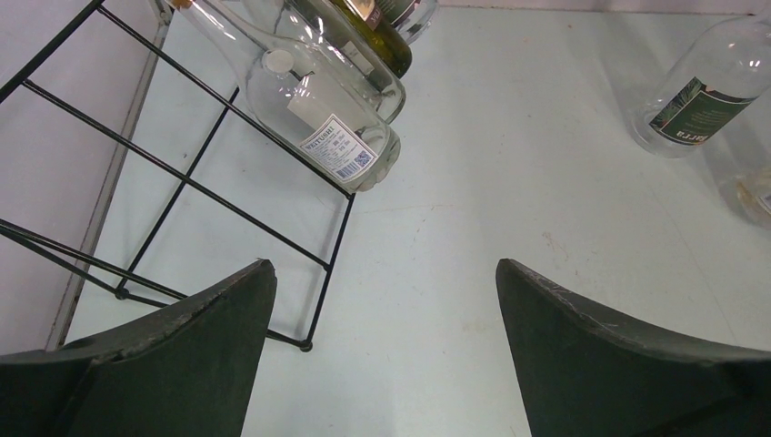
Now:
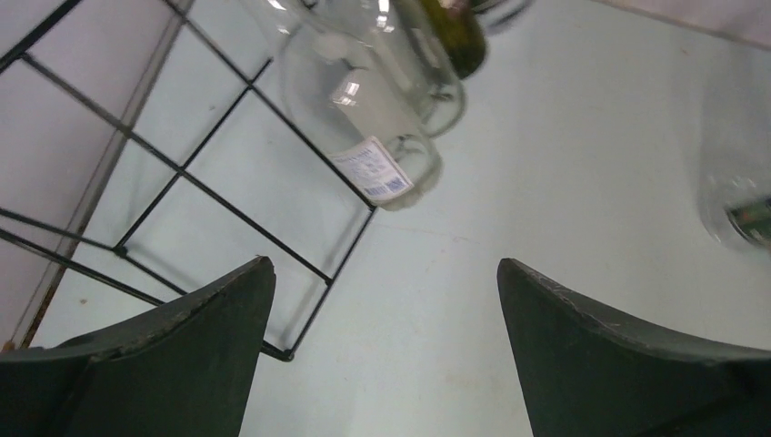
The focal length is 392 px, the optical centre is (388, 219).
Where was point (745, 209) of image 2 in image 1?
[661, 116]
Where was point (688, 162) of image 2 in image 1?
[607, 102]
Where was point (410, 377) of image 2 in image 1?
[428, 335]
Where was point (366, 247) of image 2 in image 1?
[354, 233]
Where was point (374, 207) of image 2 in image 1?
[351, 195]
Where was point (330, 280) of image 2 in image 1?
[328, 266]
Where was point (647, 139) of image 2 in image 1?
[567, 93]
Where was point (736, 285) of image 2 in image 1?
[685, 184]
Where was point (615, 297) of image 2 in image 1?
[588, 219]
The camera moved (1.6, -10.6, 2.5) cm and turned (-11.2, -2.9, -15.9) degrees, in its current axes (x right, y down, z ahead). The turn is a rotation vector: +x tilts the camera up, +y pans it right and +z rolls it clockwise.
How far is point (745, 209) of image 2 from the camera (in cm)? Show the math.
Same point in image 1: (661, 116)
Lens distortion: small
Without the rotation = (661, 116) rotated by (11.2, 2.9, 15.9) degrees = (739, 116)
Disparity in y = 116 - 209 = -93 px
Pixels from centre = 116 - 219 = -103 px
Depth = (focal length * move down - pixels from centre * move ahead) / disparity = (392 * (-10.6) - (-103) * 2.5) / (-93) = (-4155.2 - (-257.5)) / (-93) = -3897.7 / (-93) = 41.9 cm
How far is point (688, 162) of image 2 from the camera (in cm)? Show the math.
Same point in image 1: (607, 102)
Lens distortion: small
Without the rotation = (607, 102) rotated by (11.2, 2.9, 15.9) degrees = (687, 85)
Disparity in y = 85 - 162 = -77 px
Pixels from centre = 85 - 219 = -134 px
Depth = (focal length * move down - pixels from centre * move ahead) / disparity = (392 * (-10.6) - (-134) * 2.5) / (-77) = (-4155.2 - (-335)) / (-77) = -3820.2 / (-77) = 49.6 cm
